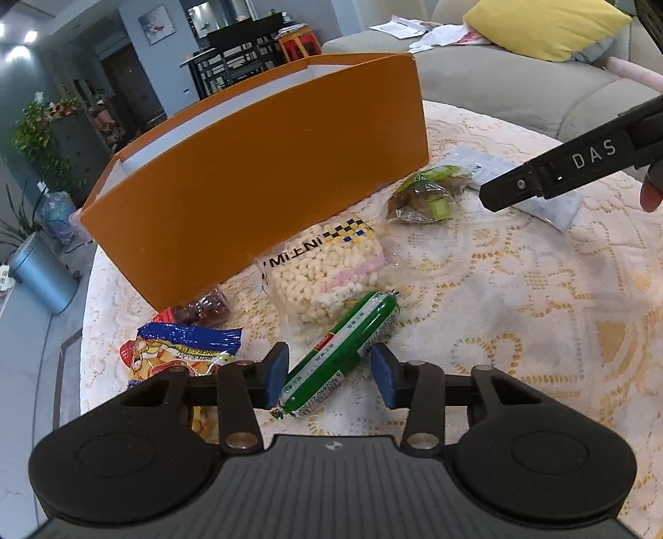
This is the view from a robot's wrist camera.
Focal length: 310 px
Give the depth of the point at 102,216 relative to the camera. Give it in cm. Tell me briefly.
Depth: 16.7 centimetres.
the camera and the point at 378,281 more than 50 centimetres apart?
no
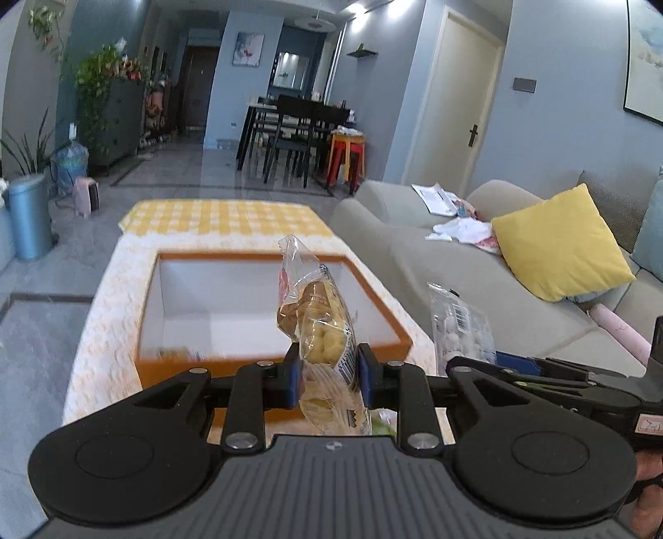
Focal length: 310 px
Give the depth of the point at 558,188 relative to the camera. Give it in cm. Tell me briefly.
Depth: 118.8 centimetres.
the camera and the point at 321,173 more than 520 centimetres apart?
no
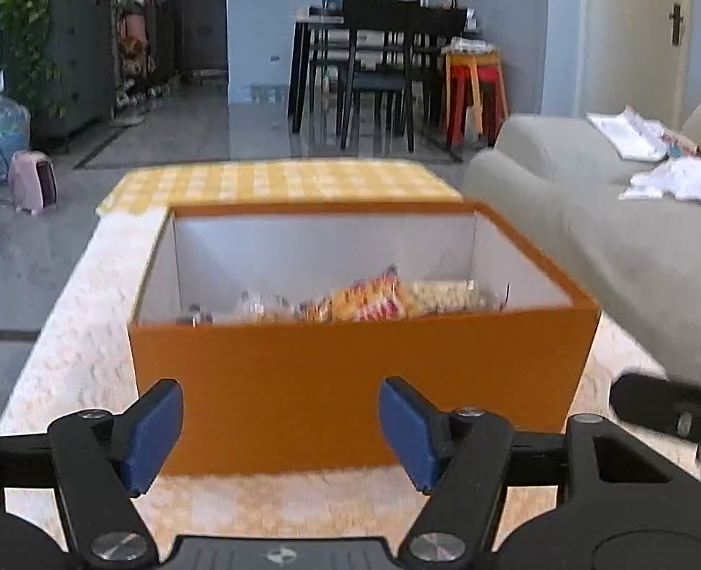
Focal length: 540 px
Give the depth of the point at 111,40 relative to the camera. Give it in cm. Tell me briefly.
Depth: 343.2 centimetres.
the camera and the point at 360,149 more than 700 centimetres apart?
no
